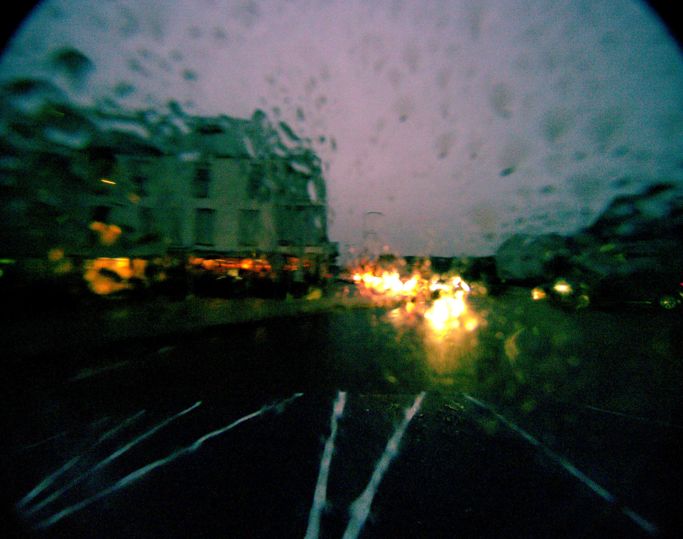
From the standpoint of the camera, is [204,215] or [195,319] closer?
[195,319]

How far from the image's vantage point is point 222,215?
15880 mm

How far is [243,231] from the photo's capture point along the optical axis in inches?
632

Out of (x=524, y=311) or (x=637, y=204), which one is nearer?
(x=524, y=311)

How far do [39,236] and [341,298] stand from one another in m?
19.0

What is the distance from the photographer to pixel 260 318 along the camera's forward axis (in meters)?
8.16

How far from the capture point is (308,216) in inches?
628

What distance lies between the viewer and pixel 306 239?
629 inches

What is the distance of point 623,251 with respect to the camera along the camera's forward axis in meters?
30.9

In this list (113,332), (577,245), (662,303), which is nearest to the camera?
(113,332)

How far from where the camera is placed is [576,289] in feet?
32.1

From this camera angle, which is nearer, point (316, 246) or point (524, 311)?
point (524, 311)

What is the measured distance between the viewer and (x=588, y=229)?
115 feet

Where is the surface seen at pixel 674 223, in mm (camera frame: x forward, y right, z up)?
(27161, 37574, 5557)

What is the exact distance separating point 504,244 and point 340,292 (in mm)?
44493

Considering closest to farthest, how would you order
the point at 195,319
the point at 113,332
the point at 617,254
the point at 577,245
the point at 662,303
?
the point at 113,332
the point at 195,319
the point at 662,303
the point at 617,254
the point at 577,245

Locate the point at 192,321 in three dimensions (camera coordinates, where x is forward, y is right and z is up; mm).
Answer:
(7602, -4754, -1572)

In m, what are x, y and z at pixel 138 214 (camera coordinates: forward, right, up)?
(15.58, -13.28, 3.75)

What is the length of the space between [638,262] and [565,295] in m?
33.1

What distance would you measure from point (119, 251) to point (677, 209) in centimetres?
5766

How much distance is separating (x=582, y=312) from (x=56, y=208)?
2843 centimetres

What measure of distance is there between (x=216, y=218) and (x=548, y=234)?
190ft

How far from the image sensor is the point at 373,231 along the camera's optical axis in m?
27.3
